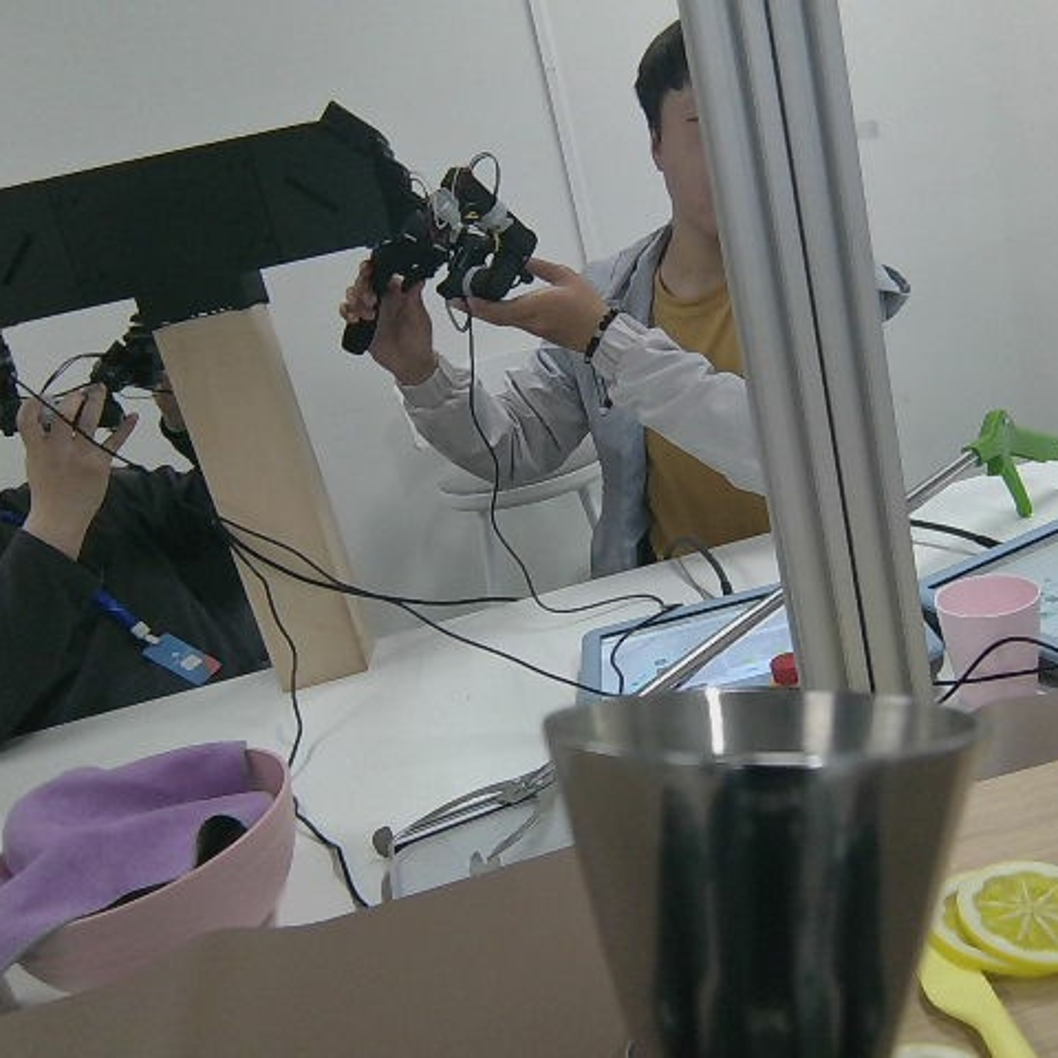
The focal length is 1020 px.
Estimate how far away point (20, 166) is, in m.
2.061
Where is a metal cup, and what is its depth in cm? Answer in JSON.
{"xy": [763, 832], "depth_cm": 16.2}
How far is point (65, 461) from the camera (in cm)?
110.8
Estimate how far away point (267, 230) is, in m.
0.977
